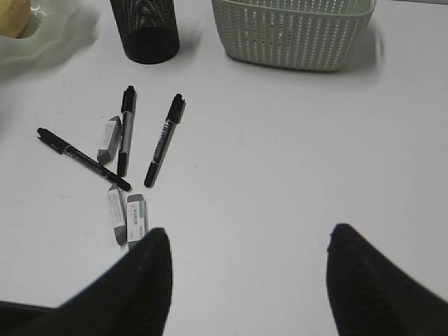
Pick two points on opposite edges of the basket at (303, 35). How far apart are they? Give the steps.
Physical size ≈ 17.2 cm
Opposite edges: (219, 35), (361, 35)
Apparent size = 361 - 219 = 142 px
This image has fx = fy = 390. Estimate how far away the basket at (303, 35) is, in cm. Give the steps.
Distance = focal length · physical size / apparent size = 390 · 17.2 / 142 = 47.2 cm
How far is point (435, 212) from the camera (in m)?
0.378
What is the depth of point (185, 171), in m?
0.402
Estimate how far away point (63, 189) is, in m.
0.386
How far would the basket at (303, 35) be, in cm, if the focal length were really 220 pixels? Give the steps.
Distance = focal length · physical size / apparent size = 220 · 17.2 / 142 = 26.6 cm
